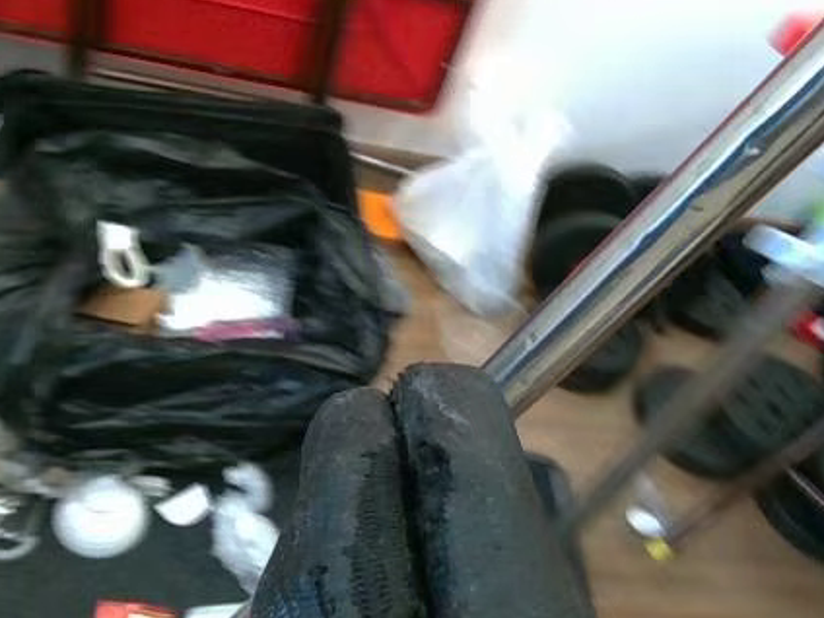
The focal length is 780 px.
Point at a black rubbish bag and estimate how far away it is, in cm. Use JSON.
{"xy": [218, 173], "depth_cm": 97.9}
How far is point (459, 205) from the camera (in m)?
1.254
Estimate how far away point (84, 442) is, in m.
0.832
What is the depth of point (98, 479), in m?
0.852
